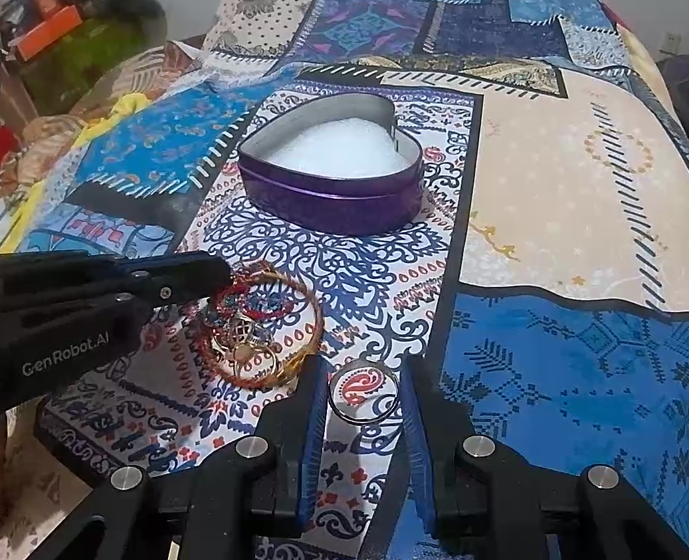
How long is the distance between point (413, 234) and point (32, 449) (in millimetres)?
220

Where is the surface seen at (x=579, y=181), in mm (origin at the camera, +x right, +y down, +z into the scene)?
(144, -60, 217)

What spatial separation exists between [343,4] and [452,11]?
18.2 cm

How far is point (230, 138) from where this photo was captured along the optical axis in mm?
284

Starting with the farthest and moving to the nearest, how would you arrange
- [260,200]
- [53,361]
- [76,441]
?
[260,200] > [76,441] > [53,361]

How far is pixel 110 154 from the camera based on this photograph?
1.073ft

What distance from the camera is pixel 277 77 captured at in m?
0.434

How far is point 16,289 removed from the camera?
13.1 centimetres

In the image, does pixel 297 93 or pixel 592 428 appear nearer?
pixel 592 428

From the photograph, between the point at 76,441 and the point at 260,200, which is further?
the point at 260,200

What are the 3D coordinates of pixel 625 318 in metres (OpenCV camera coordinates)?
(0.121, 0.018, 0.148)

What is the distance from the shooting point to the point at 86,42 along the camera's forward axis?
1.183 m

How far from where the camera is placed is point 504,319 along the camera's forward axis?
15.7 cm

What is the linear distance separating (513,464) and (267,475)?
4.8cm

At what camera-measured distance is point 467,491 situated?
69 millimetres

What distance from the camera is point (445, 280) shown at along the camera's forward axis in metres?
0.178

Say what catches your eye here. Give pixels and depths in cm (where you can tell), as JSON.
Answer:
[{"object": "silver ring", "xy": [363, 392]}, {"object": "bedspread", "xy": [602, 360], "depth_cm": 13.3}]

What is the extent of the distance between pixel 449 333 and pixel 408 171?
8.1 cm
